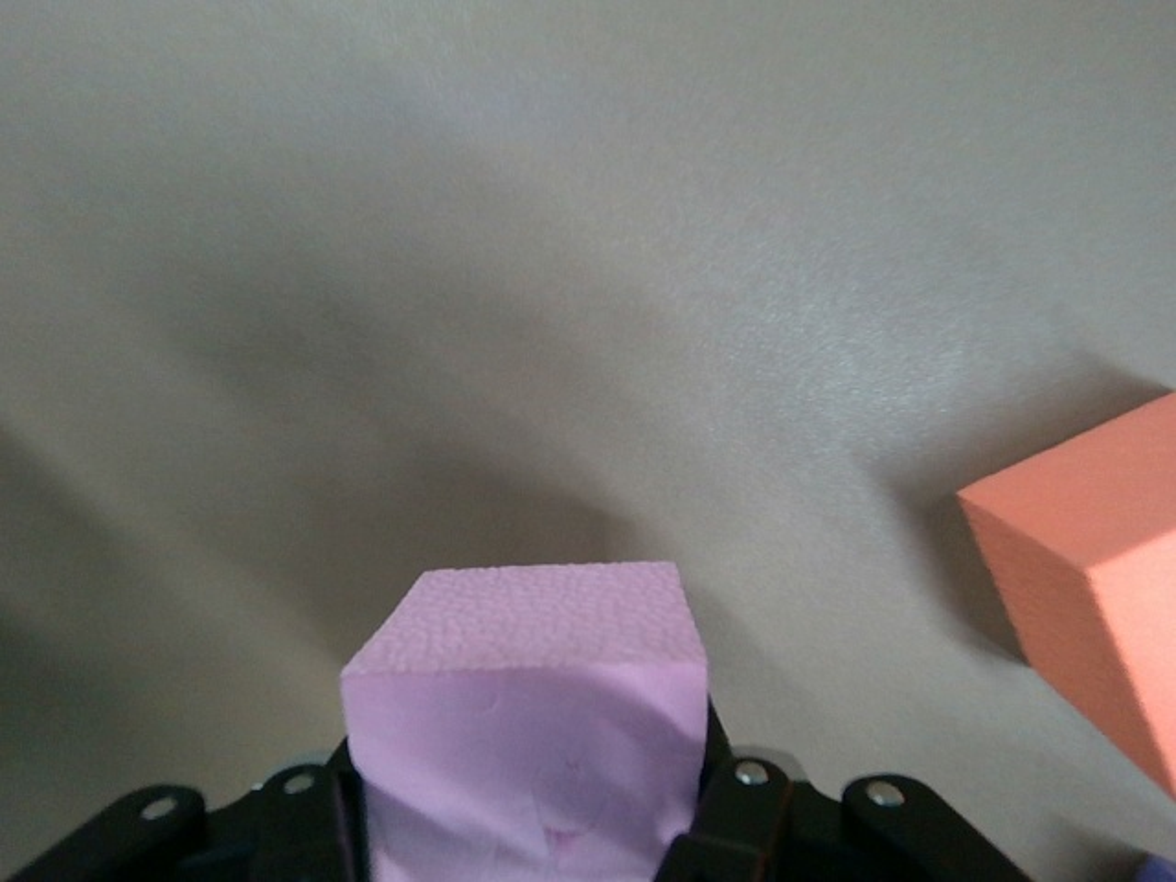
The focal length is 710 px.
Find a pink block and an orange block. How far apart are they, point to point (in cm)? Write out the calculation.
Pink block: pixel (524, 702), depth ≈ 10.8 cm
Orange block: pixel (1072, 524), depth ≈ 15.3 cm
Offset in the image plane ≈ 11.6 cm
Depth offset = 15.3 - 10.8 = 4.5 cm
Total distance = √(offset in the image plane² + depth offset²) = √(11.6² + 4.5²) = 12.4 cm
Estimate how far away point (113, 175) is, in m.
0.190
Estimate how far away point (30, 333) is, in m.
0.200
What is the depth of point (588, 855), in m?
0.113
